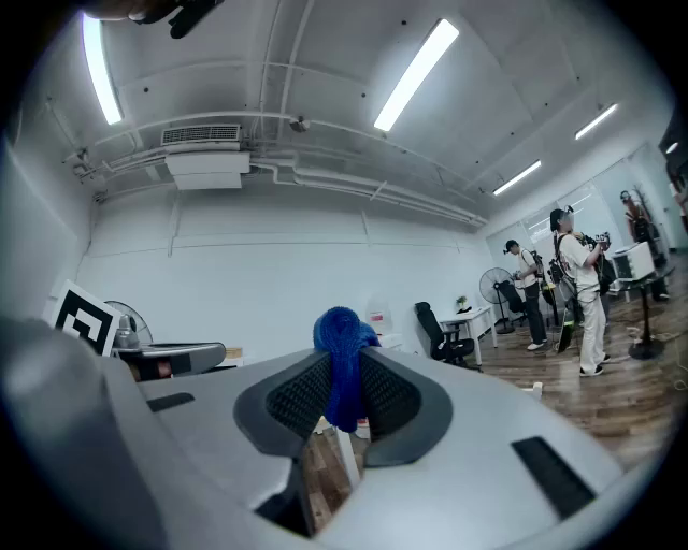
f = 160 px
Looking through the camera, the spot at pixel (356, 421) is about 0.09 m away.
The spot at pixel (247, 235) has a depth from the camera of 1.86 m.
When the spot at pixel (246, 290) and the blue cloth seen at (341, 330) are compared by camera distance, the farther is the spot at pixel (246, 290).
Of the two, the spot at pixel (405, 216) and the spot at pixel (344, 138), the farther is the spot at pixel (405, 216).
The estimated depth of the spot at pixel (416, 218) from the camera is 3.12 m.
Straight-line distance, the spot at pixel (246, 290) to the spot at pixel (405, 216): 2.95 m.
